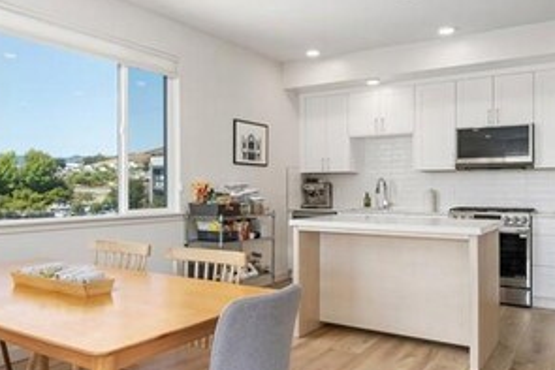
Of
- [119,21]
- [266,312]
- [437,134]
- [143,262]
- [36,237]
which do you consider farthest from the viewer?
[437,134]

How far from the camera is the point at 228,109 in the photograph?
5094 millimetres

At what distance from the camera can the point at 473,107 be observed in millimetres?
5129

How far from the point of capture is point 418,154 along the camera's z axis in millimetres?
5403

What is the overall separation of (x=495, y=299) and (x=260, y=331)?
8.94 feet

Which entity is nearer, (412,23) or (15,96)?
(15,96)

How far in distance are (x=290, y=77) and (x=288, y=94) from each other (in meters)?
0.24

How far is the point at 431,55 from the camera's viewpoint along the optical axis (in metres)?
5.03

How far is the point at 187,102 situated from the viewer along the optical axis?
15.1 feet

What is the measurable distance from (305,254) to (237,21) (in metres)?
2.20

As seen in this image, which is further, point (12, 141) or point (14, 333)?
point (12, 141)

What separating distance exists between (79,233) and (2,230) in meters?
0.57

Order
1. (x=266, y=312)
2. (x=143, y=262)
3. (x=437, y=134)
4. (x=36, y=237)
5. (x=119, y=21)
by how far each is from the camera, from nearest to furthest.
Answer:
(x=266, y=312)
(x=143, y=262)
(x=36, y=237)
(x=119, y=21)
(x=437, y=134)

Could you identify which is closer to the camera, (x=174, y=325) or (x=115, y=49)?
(x=174, y=325)

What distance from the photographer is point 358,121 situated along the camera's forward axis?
5.86 m

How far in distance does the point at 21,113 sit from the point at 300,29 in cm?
254

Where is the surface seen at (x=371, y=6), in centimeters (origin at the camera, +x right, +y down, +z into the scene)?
(77, -147, 414)

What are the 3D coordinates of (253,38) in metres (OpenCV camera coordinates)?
(-0.25, -1.46, 5.02)

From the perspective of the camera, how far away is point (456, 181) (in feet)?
17.9

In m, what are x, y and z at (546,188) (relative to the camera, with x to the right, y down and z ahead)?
(2.67, 0.04, 4.96)

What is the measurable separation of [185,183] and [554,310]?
356 cm

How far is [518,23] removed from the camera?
4535 millimetres

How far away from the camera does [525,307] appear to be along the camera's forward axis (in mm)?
4632
